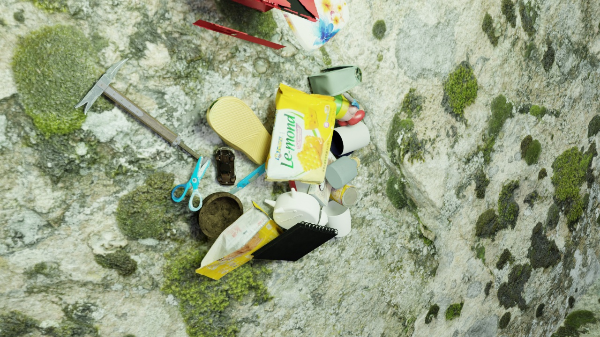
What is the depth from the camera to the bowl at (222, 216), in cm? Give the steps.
Edges: (202, 231), (238, 197)
True span across the line of sight ~ 12.6 cm
Span in the image = sqrt((238 - 202)**2 + (231 - 197)**2) = 50 px
Focal length ~ 430 px
Depth = focal length * true span / span in the image = 430 * 12.6 / 50 = 108.4 cm
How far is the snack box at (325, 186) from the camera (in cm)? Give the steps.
Edges: (331, 152), (318, 200)
True span across the line of sight ~ 14.3 cm
Span in the image = sqrt((331 - 318)**2 + (200 - 152)**2) = 50 px
Depth = focal length * true span / span in the image = 430 * 14.3 / 50 = 123.0 cm
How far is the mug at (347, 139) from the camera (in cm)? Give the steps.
Edges: (330, 150), (369, 133)
True span across the line of sight ~ 12.6 cm
Span in the image = sqrt((369 - 330)**2 + (150 - 133)**2) = 43 px
Depth = focal length * true span / span in the image = 430 * 12.6 / 43 = 126.0 cm
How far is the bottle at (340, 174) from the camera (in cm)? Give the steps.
Edges: (327, 181), (358, 158)
True span across the line of sight ~ 11.0 cm
Span in the image = sqrt((358 - 327)**2 + (181 - 158)**2) = 39 px
Depth = focal length * true span / span in the image = 430 * 11.0 / 39 = 121.3 cm
